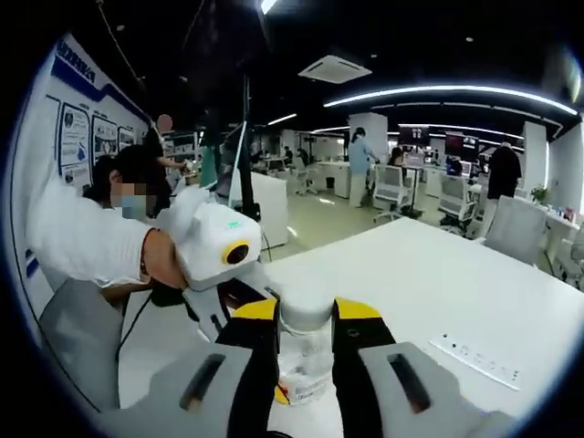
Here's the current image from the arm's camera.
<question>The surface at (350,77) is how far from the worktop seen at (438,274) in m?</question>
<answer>The direct distance between the worktop seen at (438,274) and the surface at (350,77) works out to 3.41m.</answer>
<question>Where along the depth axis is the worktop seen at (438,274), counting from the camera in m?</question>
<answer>The image puts the worktop seen at (438,274) at a depth of 0.44m.</answer>
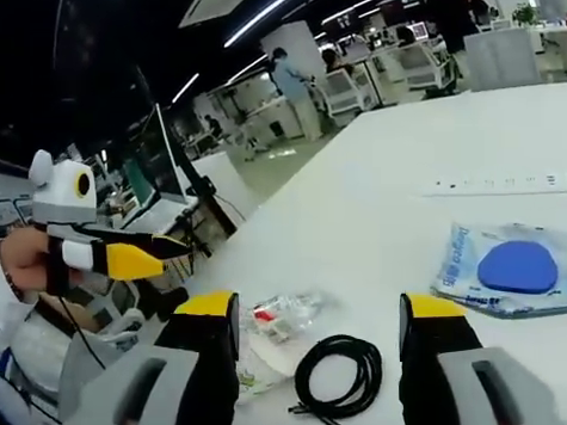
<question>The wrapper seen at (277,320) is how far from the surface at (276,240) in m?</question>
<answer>The direct distance between the surface at (276,240) and the wrapper seen at (277,320) works out to 0.27m.</answer>
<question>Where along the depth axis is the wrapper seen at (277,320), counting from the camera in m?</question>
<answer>The image puts the wrapper seen at (277,320) at a depth of 0.30m.</answer>
